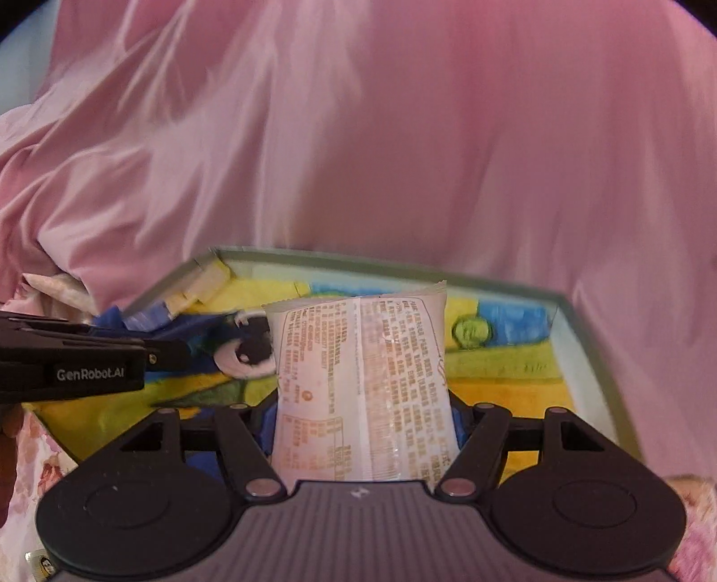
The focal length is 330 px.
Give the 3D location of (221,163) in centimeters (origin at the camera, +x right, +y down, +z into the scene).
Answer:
(-15.0, -16.0, 31.0)

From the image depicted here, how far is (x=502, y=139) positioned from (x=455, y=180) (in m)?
0.061

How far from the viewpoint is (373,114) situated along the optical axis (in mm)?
225

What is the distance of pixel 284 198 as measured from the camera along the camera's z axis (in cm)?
28.7

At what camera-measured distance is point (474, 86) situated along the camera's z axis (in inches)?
8.50

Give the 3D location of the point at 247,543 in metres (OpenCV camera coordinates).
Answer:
(-0.018, 0.036, 0.040)

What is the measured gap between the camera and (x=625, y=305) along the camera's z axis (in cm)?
24.8

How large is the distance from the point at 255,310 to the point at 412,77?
225mm

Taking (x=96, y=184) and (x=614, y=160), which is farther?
(x=96, y=184)

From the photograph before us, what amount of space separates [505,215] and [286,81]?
240mm

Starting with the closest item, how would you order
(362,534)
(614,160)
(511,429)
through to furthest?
(362,534) < (511,429) < (614,160)

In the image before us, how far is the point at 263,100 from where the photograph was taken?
28.2 cm

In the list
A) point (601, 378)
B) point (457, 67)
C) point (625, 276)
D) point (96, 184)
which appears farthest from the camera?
point (96, 184)

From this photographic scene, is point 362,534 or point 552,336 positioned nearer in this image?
point 362,534

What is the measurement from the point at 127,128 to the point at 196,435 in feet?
1.610

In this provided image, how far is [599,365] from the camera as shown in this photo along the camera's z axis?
0.571ft

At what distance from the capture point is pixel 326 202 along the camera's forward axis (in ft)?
0.906

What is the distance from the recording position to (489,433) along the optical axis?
0.076 meters

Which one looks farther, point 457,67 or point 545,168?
point 545,168

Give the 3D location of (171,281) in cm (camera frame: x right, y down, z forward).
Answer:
(-17.0, -2.7, 26.3)

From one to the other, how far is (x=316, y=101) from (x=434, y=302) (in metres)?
0.204

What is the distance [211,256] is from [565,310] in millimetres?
332

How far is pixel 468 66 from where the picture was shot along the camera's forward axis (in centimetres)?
20.3
